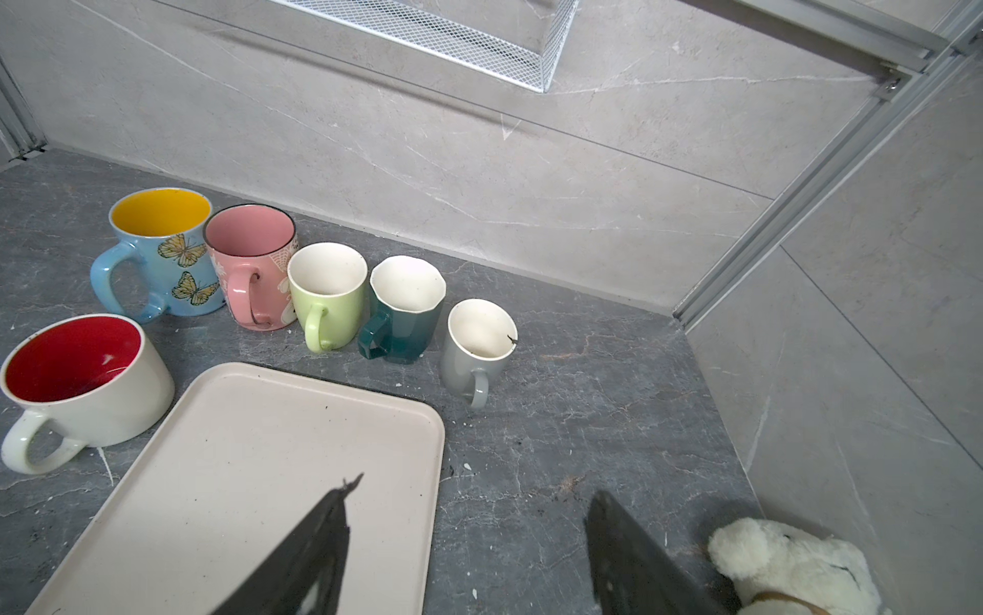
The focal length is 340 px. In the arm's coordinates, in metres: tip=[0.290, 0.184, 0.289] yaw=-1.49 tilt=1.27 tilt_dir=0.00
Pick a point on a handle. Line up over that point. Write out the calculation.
Handle: pixel (366, 336)
Where the gripper would land: below the picture
Error right in the picture ≈ -0.069 m
Error up in the picture ≈ 0.199 m
Picture right, in the arm's axes = (cos(yaw), sin(yaw)) = (cos(-1.49), sin(-1.49)) = (0.081, -0.997)
Picture up, in the arm's axes = (-sin(yaw), cos(yaw)) = (0.997, 0.081)
Move = error right · picture right + error up · picture up = -0.069 · (0.081, -0.997) + 0.199 · (0.997, 0.081) = (0.193, 0.085) m
Goal = tip + move = (0.290, 0.184) + (0.193, 0.085) = (0.483, 0.269) m
Distance to move = √(0.193² + 0.085²) = 0.211 m
Already lined up (within 0.02 m)? 0.211 ≥ 0.02, so no
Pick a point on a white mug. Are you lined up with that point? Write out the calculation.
White mug: pixel (483, 336)
Where the gripper would land: below the picture
Error right in the picture ≈ 0.058 m
Error up in the picture ≈ 0.238 m
Picture right, in the arm's axes = (cos(yaw), sin(yaw)) = (cos(-1.49), sin(-1.49)) = (0.081, -0.997)
Picture up, in the arm's axes = (-sin(yaw), cos(yaw)) = (0.997, 0.081)
Move = error right · picture right + error up · picture up = 0.058 · (0.081, -0.997) + 0.238 · (0.997, 0.081) = (0.242, -0.039) m
Goal = tip + move = (0.290, 0.184) + (0.242, -0.039) = (0.532, 0.145) m
Distance to move = √(0.242² + (-0.039)²) = 0.245 m
Lined up (within 0.02 m)? 0.245 ≥ 0.02, so no
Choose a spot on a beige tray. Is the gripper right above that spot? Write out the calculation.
Beige tray: pixel (264, 436)
Where the gripper would land: below the picture
Error right in the picture ≈ -0.154 m
Error up in the picture ≈ 0.132 m
Picture right, in the arm's axes = (cos(yaw), sin(yaw)) = (cos(-1.49), sin(-1.49)) = (0.081, -0.997)
Picture up, in the arm's axes = (-sin(yaw), cos(yaw)) = (0.997, 0.081)
Move = error right · picture right + error up · picture up = -0.154 · (0.081, -0.997) + 0.132 · (0.997, 0.081) = (0.119, 0.164) m
Goal = tip + move = (0.290, 0.184) + (0.119, 0.164) = (0.409, 0.348) m
Distance to move = √(0.119² + 0.164²) = 0.203 m
Lined up (within 0.02 m)? 0.203 ≥ 0.02, so no
